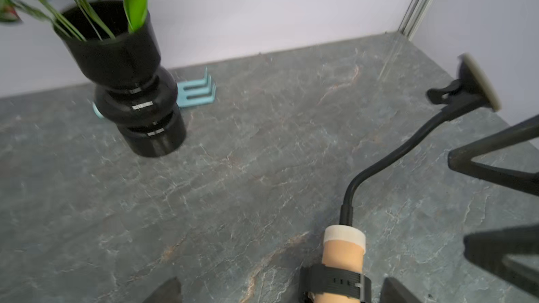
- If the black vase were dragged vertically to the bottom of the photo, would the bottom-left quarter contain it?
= yes
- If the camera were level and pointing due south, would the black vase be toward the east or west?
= east
